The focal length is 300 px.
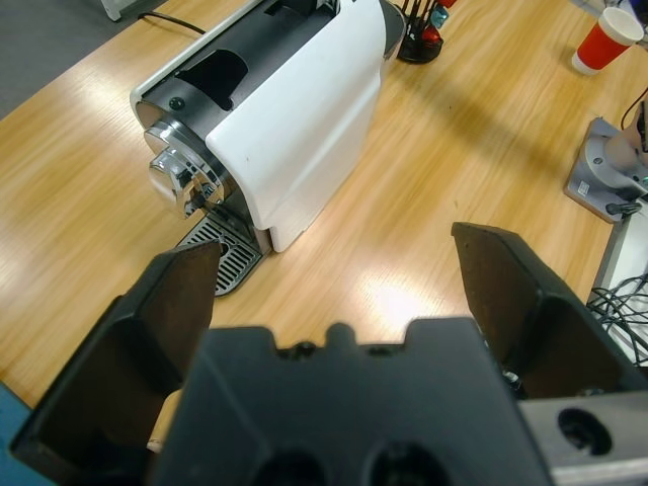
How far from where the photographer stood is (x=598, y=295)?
425 mm

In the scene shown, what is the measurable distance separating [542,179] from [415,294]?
289 mm

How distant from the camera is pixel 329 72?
0.22 metres

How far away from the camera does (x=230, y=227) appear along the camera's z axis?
1.095ft

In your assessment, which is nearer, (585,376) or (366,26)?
(585,376)

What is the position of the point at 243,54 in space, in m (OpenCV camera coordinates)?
(-0.057, -0.136, 0.195)

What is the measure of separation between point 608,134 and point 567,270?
0.26 metres

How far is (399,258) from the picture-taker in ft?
1.31

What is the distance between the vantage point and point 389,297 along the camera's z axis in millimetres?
383

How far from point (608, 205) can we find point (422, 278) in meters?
0.33

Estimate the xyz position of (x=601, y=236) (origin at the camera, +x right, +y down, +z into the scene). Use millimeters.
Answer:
(412, -40, 451)

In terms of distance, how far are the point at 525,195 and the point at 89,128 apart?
628 millimetres

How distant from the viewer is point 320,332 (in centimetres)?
36.0

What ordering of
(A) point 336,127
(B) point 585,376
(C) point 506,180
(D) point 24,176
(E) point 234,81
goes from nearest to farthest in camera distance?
(B) point 585,376
(E) point 234,81
(A) point 336,127
(D) point 24,176
(C) point 506,180

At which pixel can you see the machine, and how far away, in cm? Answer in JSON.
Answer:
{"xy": [273, 122], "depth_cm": 20.1}

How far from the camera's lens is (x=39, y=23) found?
4.393 feet

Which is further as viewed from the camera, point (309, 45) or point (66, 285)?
point (66, 285)

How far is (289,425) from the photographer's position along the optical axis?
0.143 feet
